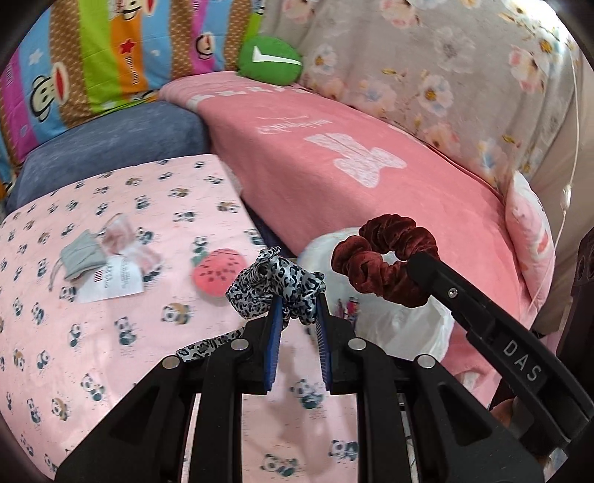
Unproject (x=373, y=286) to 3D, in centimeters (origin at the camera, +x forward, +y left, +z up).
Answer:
(15.4, -5.4, -3.2)

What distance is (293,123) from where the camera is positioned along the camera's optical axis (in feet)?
1.94

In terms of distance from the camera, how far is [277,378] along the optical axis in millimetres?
212

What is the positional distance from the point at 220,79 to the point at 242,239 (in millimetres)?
974

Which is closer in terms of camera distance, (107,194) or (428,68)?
(107,194)

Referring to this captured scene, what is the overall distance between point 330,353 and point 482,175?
41.13 inches

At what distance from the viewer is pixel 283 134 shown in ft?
1.70

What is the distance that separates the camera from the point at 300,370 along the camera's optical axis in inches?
8.81

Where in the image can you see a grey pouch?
(80, 256)

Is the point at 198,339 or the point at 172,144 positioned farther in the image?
the point at 172,144

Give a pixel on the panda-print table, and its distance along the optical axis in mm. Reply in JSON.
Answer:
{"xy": [111, 334], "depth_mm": 185}

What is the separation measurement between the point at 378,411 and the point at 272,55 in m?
1.35

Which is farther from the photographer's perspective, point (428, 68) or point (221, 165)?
point (428, 68)

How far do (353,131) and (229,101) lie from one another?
0.42m

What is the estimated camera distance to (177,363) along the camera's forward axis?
0.06 metres

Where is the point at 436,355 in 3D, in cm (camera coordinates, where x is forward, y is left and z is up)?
(24.2, -18.9, -15.5)

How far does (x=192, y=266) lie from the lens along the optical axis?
280 millimetres

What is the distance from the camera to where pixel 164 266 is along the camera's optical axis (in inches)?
10.54

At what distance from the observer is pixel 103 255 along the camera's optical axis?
23.3 cm
